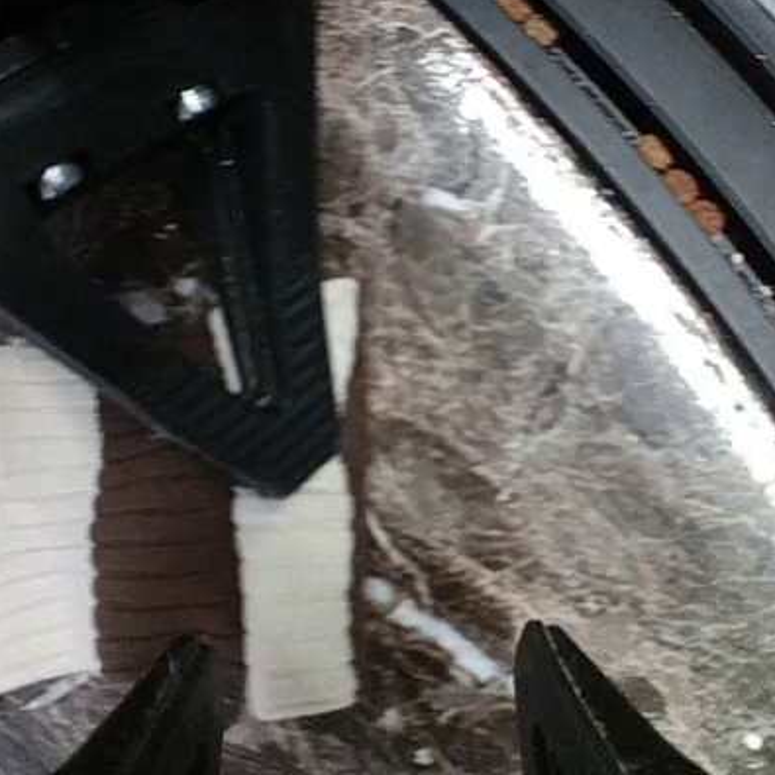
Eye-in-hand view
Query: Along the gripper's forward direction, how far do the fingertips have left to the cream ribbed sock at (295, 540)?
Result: 0.027 m more.
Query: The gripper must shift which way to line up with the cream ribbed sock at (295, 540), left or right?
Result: Left, I think.
